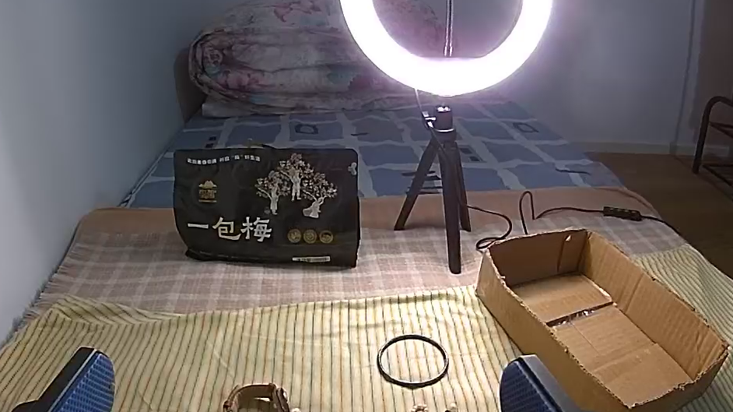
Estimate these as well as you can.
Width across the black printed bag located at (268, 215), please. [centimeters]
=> 14.6
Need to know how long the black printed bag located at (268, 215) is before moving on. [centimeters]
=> 23.9
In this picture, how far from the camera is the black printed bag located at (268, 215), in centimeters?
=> 59.3
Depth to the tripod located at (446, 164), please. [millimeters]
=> 577
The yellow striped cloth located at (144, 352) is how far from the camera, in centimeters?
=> 46.4
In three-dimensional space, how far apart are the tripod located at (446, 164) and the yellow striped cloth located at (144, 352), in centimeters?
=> 41.5
